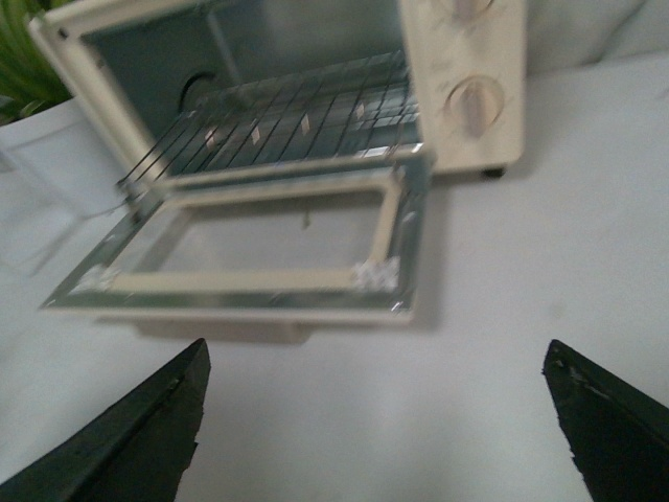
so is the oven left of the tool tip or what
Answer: No.
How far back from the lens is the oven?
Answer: Somewhere near 269 mm.
